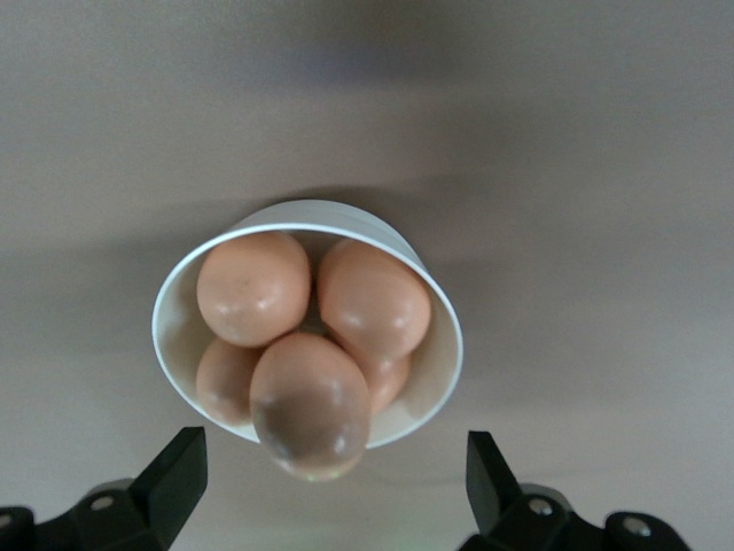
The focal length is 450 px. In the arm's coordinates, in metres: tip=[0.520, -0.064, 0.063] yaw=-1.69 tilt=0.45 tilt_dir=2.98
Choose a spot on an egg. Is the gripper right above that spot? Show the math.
Egg: at (310, 404)
Going straight down, the gripper lands at: (340, 438)
Offset right in the image ≈ -0.009 m
Offset up in the image ≈ 0.023 m
Image right, in the arm's axes = (cos(yaw), sin(yaw)) = (cos(-1.69), sin(-1.69)) = (-0.119, -0.993)
Image up, in the arm's axes = (-sin(yaw), cos(yaw)) = (0.993, -0.119)
Move = offset right · image right + offset up · image up = -0.009 · (-0.119, -0.993) + 0.023 · (0.993, -0.119) = (0.024, 0.006) m
Target = tip + move = (0.520, -0.064) + (0.024, 0.006) = (0.544, -0.058) m
Distance to move = √(0.024² + 0.006²) = 0.025 m
Lined up (within 0.02 m)? 0.025 ≥ 0.02, so no
